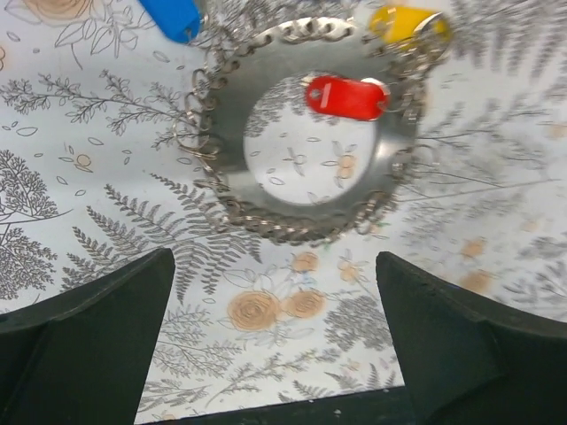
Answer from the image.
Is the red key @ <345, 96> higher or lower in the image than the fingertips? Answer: Higher.
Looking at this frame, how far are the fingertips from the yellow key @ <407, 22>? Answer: 158 mm.
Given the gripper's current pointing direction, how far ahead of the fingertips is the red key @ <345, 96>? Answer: 106 mm.
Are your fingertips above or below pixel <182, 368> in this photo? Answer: Above.
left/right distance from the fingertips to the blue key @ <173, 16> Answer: Left: 52 mm.
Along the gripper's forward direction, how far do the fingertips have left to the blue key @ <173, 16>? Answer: 110 mm.
